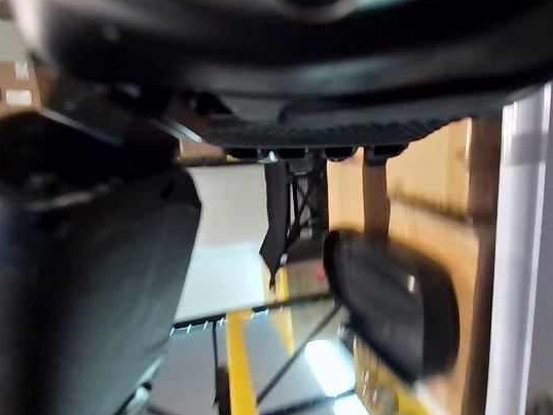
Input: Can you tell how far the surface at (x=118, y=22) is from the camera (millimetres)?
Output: 45 mm.
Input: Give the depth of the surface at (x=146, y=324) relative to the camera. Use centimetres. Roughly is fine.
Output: 6 cm.
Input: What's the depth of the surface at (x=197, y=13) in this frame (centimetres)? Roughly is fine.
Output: 4 cm.
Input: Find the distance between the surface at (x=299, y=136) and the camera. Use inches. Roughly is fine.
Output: 3 in.
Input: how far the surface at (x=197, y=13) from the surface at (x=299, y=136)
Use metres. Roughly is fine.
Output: 0.03 m.
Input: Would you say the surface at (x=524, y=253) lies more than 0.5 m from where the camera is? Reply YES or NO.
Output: NO.
